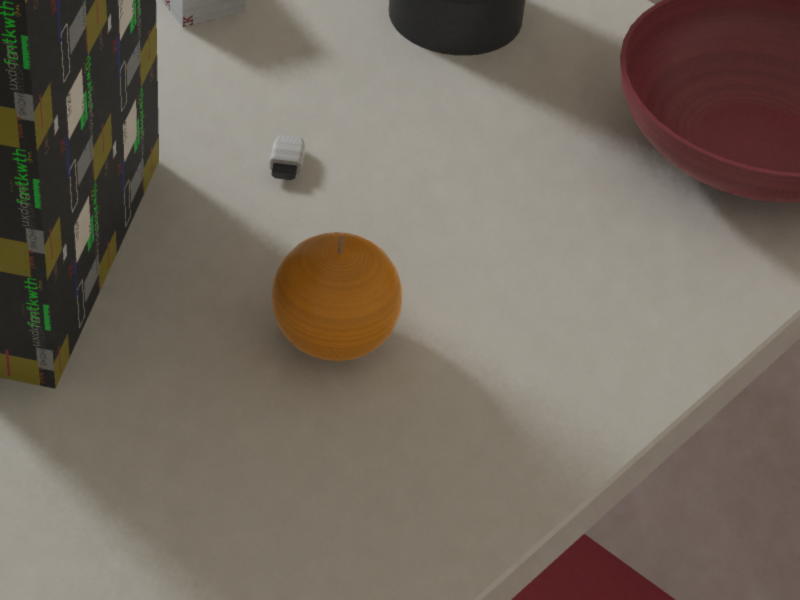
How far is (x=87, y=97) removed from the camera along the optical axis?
0.924 metres

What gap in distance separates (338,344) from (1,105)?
0.221 meters

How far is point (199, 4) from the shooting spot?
119.0cm

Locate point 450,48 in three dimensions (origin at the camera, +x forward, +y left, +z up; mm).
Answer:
(1194, -32, 160)

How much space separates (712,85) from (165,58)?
1.128 feet

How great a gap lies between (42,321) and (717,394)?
36.0 centimetres

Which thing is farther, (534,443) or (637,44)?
(637,44)

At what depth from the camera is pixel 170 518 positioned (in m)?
0.917

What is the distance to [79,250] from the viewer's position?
964 millimetres

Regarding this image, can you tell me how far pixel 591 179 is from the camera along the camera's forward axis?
1121 mm

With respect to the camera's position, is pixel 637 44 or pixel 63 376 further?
pixel 637 44

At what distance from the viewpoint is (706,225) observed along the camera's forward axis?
1.100 metres

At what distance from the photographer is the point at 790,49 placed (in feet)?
3.903

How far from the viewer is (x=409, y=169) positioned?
43.90 inches

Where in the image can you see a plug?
[287, 157]

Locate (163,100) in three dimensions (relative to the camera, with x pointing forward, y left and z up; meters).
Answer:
(1.143, 0.144, 0.121)

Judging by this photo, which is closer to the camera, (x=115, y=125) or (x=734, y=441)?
(x=115, y=125)

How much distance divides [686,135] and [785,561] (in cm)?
64.5
